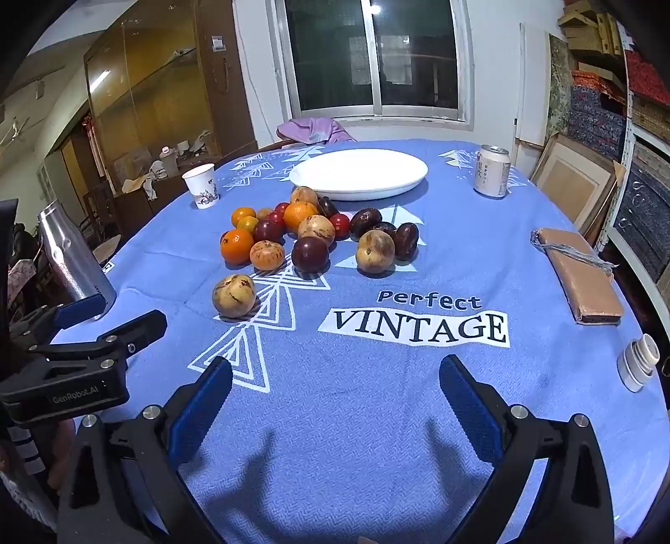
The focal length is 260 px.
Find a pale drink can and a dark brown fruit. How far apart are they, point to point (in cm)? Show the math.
Pale drink can: at (492, 167), depth: about 35.2 cm
Dark brown fruit: at (408, 231), depth: about 26.1 cm
Offset across the image: about 24.2 cm
Depth offset = 35.2 - 26.1 = 9.1 cm
Straight-line distance = sqrt(offset across the image^2 + depth offset^2) = sqrt(24.2^2 + 9.1^2) = 25.9 cm
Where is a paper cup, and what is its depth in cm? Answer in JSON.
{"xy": [199, 178], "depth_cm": 43.9}
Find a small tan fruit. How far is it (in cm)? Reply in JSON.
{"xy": [233, 295], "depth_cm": 22.5}
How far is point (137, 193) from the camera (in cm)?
121.8
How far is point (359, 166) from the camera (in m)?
0.52
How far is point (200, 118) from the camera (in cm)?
115.8
